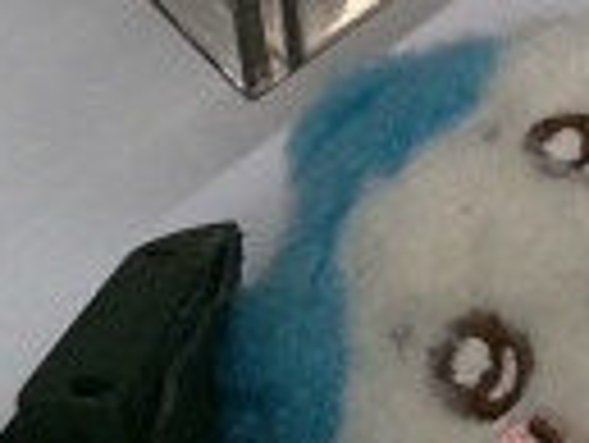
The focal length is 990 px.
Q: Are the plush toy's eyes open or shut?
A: Open
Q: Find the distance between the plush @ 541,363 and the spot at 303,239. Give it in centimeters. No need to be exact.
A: about 2 centimetres
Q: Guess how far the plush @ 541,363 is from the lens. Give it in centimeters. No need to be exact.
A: about 7 centimetres
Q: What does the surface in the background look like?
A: It is a plain, pale white or light grey surface.
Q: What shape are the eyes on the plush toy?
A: The eyes are round, with dark brown outlines and white highlights.
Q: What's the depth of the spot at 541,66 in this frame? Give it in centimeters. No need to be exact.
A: about 8 centimetres
